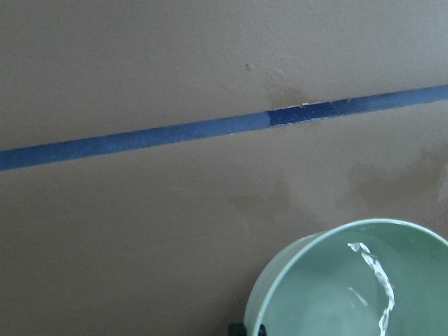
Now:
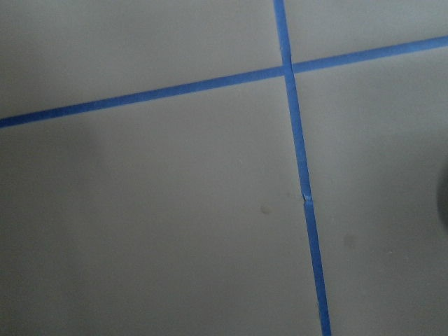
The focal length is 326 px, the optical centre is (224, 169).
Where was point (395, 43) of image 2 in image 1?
[76, 138]
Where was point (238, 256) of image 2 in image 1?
out of view
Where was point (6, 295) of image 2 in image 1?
out of view
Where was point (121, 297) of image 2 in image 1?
out of view
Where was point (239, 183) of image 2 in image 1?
out of view
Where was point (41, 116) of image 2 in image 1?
out of view
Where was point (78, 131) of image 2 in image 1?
out of view
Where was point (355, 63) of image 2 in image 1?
out of view
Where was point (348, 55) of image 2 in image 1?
out of view
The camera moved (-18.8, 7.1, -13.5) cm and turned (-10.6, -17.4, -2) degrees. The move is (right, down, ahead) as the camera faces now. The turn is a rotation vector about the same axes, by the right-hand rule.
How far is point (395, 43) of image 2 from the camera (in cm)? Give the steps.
In image 1: (76, 138)
Lens distortion: small
With the camera's turn undone = (76, 138) rotated by (10.6, 17.4, 2) degrees = (183, 77)
Parallax in x = 183 - 395 = -212 px
Pixels from centre = 183 - 224 = -41 px
Depth = (focal length * move right - pixels from centre * move ahead) / parallax = (326 * (-18.8) - (-41) * (-13.5)) / (-212) = (-6128.8 - 553.5) / (-212) = -6682.3 / (-212) = 31.5 cm
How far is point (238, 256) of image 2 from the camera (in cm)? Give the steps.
In image 1: out of view, so can't triangulate
Depth ≈ 35.2 cm
